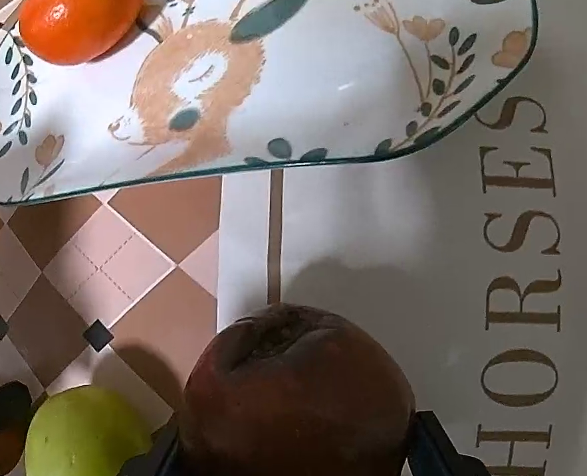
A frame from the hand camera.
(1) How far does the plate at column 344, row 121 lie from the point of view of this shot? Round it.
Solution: 5 inches
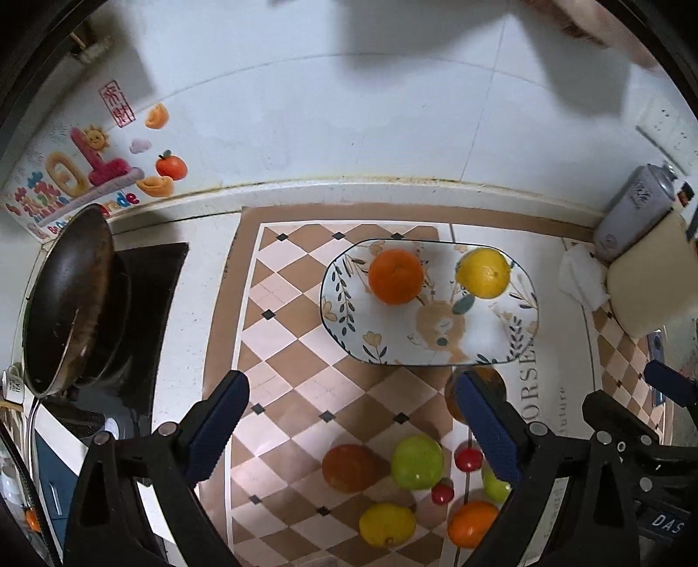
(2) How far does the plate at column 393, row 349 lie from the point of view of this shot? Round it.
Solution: 12 inches
